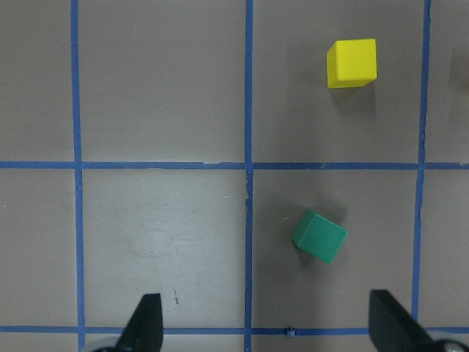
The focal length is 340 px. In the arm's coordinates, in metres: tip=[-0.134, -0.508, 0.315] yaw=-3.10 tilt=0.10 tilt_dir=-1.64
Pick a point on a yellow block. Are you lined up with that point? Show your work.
Yellow block: pixel (350, 58)
Going straight down, the gripper lands at: (245, 215)
Offset right in the picture ≈ 0.132 m
Offset up in the picture ≈ 0.198 m
Picture right, in the arm's axes = (cos(yaw), sin(yaw)) = (cos(-3.10), sin(-3.10)) = (-0.999, -0.042)
Picture up, in the arm's axes = (-sin(yaw), cos(yaw)) = (0.042, -0.999)
Move = offset right * picture right + offset up * picture up = 0.132 * (-0.999, -0.042) + 0.198 * (0.042, -0.999) = (-0.124, -0.203) m
Goal = tip + move = (-0.134, -0.508) + (-0.124, -0.203) = (-0.258, -0.711) m
Distance to move = sqrt((-0.124)^2 + (-0.203)^2) = 0.238 m
Lined up (within 0.02 m)? 0.238 >= 0.02, so no
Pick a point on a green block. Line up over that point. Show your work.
Green block: pixel (318, 236)
Going straight down, the gripper lands at: (245, 215)
Offset right in the picture ≈ 0.090 m
Offset up in the picture ≈ -0.023 m
Picture right, in the arm's axes = (cos(yaw), sin(yaw)) = (cos(-3.10), sin(-3.10)) = (-0.999, -0.042)
Picture up, in the arm's axes = (-sin(yaw), cos(yaw)) = (0.042, -0.999)
Move = offset right * picture right + offset up * picture up = 0.090 * (-0.999, -0.042) + (-0.023) * (0.042, -0.999) = (-0.091, 0.019) m
Goal = tip + move = (-0.134, -0.508) + (-0.091, 0.019) = (-0.225, -0.489) m
Distance to move = sqrt((-0.091)^2 + 0.019^2) = 0.093 m
Lined up already (within 0.02 m)? 0.093 >= 0.02, so no
